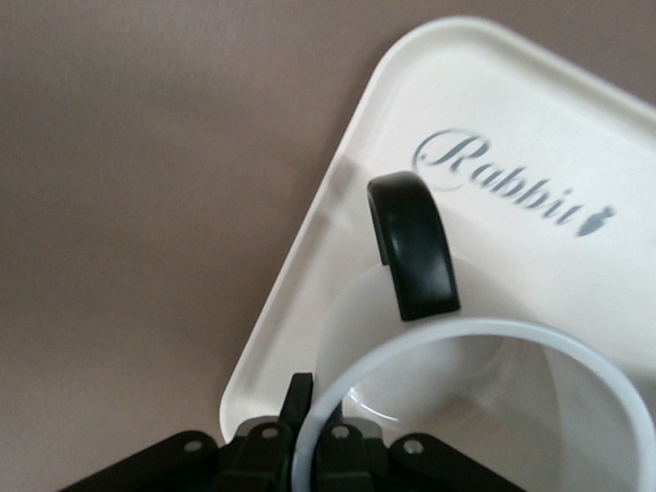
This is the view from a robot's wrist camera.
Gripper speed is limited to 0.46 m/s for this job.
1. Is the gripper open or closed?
The gripper is closed on the cup's wall.
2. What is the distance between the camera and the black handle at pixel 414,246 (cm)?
11
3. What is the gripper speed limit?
0.46 m/s
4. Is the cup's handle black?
Yes, it's black.
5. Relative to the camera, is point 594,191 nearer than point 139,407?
Yes
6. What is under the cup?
A white tray with writing
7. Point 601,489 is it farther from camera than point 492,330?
Yes
